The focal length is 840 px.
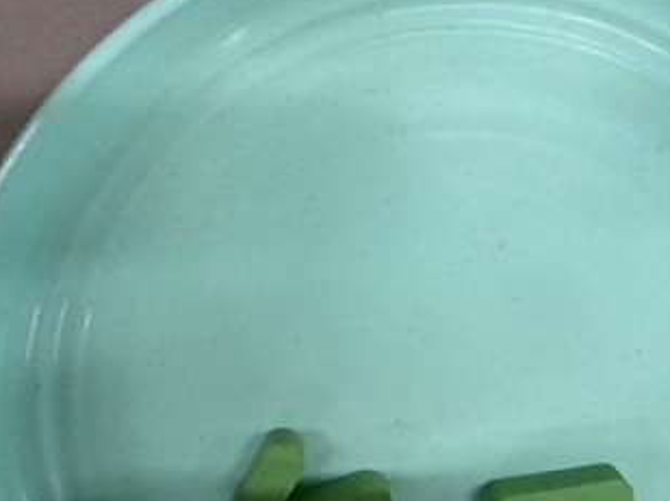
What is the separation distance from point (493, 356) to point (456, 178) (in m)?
0.038

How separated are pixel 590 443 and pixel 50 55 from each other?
13.5 cm

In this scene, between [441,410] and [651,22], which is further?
[441,410]

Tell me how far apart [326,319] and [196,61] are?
0.185ft

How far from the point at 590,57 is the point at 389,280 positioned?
57mm

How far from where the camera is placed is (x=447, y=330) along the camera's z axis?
0.171 metres

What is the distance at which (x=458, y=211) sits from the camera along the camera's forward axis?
16.5 cm

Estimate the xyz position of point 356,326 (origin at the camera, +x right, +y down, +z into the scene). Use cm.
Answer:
(0.4, 1.5, 16.9)

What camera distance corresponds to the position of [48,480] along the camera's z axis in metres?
0.165

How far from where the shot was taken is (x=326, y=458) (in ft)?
0.576

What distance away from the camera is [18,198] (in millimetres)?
142

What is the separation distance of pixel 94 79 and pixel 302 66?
3.9cm

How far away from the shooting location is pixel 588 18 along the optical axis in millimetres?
154

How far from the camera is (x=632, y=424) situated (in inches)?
6.96

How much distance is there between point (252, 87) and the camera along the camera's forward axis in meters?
0.156

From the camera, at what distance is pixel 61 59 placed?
0.160 m

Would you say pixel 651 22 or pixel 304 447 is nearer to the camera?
pixel 651 22

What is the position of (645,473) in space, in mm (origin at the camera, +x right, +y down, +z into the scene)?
(67, 48, 179)

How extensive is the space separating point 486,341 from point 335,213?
41 millimetres

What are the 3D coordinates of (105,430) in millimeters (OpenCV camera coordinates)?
(-47, 37, 170)
